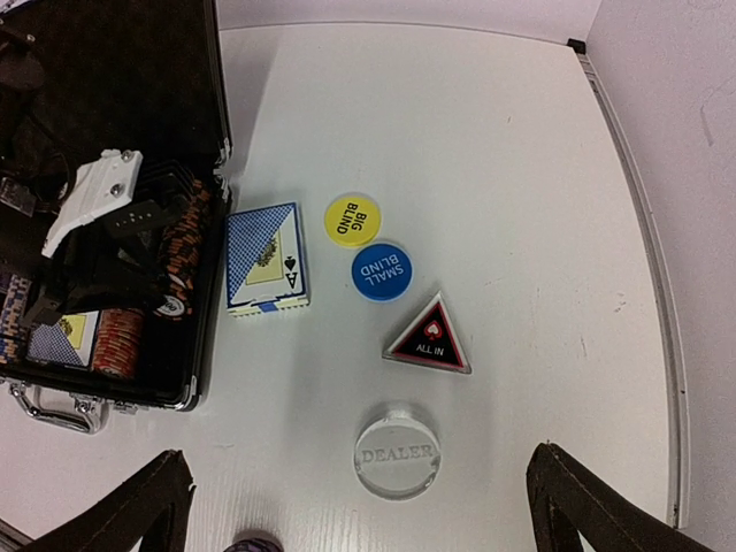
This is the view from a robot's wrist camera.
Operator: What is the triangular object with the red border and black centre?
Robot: It is an all-in marker used in poker.
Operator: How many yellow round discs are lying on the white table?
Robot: There is one yellow round disc on the table.
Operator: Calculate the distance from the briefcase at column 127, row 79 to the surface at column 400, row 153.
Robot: I'd say 0.280 meters.
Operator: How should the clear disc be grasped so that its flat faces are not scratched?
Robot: It should be gripped gently by its curved edge and lifted straight up rather than dragged.
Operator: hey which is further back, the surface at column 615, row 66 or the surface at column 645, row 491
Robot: The farther one is the surface at column 615, row 66.
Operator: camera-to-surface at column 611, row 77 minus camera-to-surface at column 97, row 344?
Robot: Close to 0.164 meters.
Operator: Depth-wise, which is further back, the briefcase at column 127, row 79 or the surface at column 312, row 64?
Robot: I'd go with the surface at column 312, row 64.
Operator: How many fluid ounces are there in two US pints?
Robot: 32 fluid ounces
